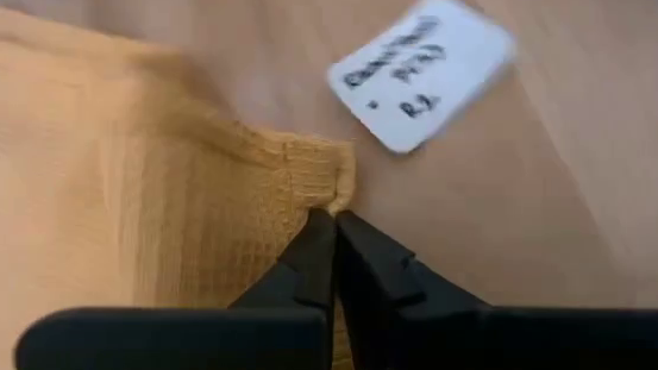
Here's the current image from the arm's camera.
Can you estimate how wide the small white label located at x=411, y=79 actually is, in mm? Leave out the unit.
52
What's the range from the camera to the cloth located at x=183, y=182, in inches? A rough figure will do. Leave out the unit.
4
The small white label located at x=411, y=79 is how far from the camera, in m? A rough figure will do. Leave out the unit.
0.13
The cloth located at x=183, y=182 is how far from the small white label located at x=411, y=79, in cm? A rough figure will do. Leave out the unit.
8
